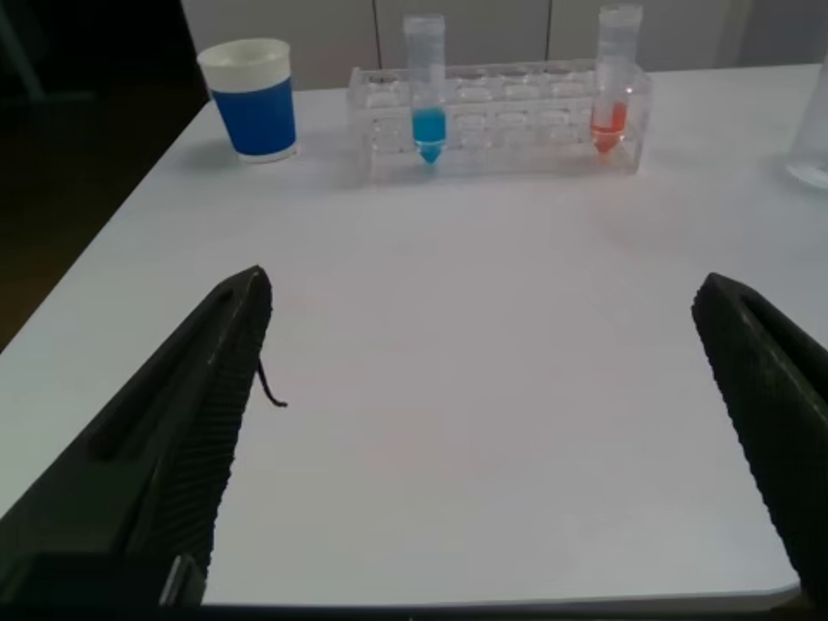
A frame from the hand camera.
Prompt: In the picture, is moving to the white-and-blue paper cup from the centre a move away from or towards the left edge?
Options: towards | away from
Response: towards

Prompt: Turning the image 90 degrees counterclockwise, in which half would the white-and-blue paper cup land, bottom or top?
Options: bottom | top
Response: bottom

